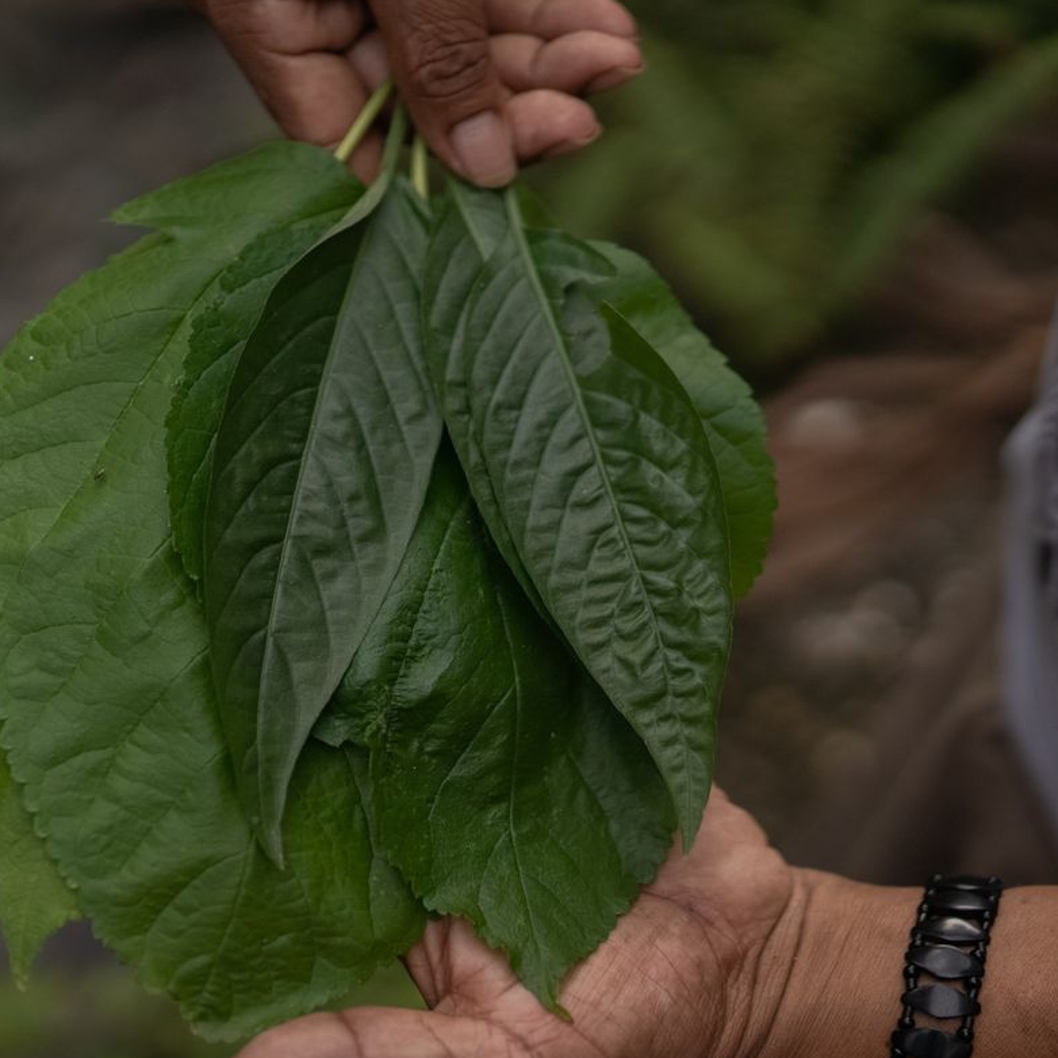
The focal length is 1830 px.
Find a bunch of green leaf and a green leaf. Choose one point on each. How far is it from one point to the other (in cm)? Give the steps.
Bunch of green leaf: pixel (344, 585), depth ≈ 40.4 cm
Green leaf: pixel (152, 648), depth ≈ 40.9 cm
Offset across the image ≈ 4.6 cm
Depth offset = 40.9 - 40.4 = 0.5 cm
Total distance = √(offset across the image² + depth offset²) = √(4.6² + 0.5²) = 4.6 cm
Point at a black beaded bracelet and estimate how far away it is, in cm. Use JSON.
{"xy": [917, 1031], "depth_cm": 41.0}
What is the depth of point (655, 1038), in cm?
40.8
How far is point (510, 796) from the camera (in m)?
0.417
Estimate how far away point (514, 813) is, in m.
0.416
